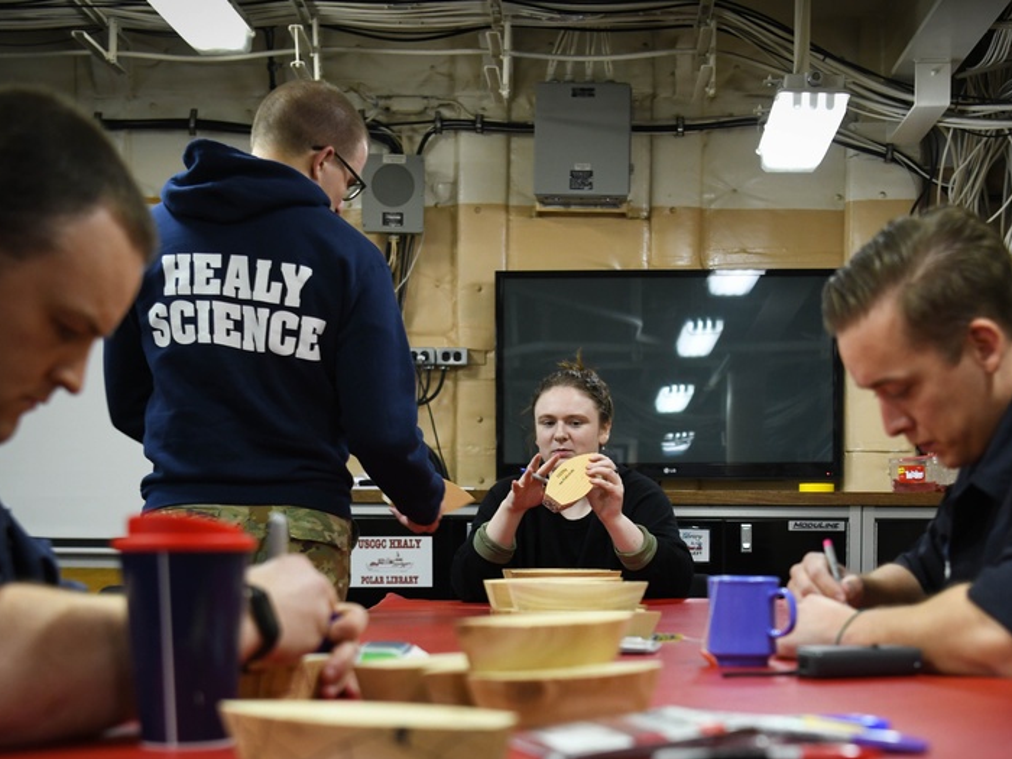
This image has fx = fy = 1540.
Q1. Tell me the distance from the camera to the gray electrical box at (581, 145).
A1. about 16.1 ft

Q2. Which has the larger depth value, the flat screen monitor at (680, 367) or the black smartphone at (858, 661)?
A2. the flat screen monitor

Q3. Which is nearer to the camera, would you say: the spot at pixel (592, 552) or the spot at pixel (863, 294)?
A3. the spot at pixel (863, 294)

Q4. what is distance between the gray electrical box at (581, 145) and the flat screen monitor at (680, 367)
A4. about 2.6 ft

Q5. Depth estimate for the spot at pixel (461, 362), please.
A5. about 16.3 ft

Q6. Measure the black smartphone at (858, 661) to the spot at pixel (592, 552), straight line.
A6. about 5.3 ft

